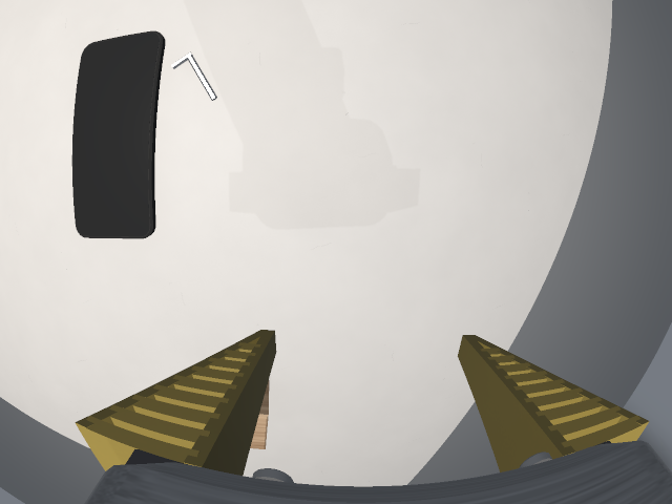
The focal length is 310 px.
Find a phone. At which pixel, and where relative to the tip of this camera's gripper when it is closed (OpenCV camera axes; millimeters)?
[117,137], offset (-154, -105, 65)

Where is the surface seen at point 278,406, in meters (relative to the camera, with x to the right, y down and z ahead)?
(-0.050, 0.136, 0.247)

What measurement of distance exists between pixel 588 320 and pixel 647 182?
3.571ft

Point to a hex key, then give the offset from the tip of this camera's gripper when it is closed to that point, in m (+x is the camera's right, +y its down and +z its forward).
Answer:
(197, 72), offset (-0.099, -0.143, 0.067)

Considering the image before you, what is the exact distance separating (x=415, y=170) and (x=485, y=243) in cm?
8.7

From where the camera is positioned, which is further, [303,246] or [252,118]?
[303,246]

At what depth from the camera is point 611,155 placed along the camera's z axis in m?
1.233

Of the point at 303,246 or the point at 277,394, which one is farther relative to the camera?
the point at 277,394

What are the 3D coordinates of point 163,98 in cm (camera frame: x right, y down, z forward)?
(-11.3, -10.1, 16.5)

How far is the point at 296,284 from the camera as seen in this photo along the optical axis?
8.53 inches

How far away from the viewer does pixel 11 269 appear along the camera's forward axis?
0.557ft

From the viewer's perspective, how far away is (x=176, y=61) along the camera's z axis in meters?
0.156

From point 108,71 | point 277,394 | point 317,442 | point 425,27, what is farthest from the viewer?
point 317,442

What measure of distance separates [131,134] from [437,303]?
0.844 ft

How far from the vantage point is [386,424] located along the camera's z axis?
275 mm

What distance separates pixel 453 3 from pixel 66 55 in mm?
297

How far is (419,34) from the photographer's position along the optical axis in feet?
0.583

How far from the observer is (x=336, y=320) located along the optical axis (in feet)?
0.755

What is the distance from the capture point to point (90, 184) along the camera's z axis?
0.163 m
